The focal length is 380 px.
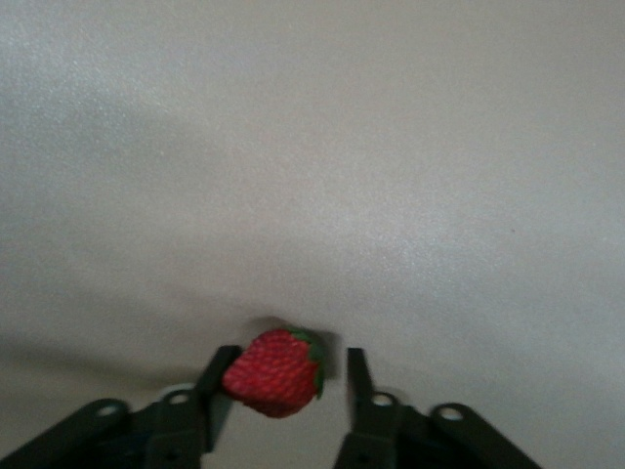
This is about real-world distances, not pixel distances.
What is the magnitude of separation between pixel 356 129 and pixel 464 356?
0.373 ft

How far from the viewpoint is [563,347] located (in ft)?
0.610

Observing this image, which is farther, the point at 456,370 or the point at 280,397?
the point at 456,370

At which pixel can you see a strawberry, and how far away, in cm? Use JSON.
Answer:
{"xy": [276, 371], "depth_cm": 13.4}

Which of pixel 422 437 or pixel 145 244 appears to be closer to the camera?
pixel 422 437

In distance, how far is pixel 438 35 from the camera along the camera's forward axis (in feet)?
0.506

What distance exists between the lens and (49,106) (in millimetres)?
129

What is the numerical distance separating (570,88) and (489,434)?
0.508 feet

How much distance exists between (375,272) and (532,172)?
0.283ft

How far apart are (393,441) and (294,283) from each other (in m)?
0.075

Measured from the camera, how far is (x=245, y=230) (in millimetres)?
148

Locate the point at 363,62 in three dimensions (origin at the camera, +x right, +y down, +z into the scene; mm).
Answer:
(19, -70, 149)

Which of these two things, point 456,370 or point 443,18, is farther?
point 456,370

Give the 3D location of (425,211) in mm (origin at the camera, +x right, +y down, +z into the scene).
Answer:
(47, -12, 162)

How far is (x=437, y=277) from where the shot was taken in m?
0.167

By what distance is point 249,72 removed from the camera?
5.56 inches

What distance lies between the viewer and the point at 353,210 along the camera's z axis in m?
0.156

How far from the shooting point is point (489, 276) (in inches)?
6.79
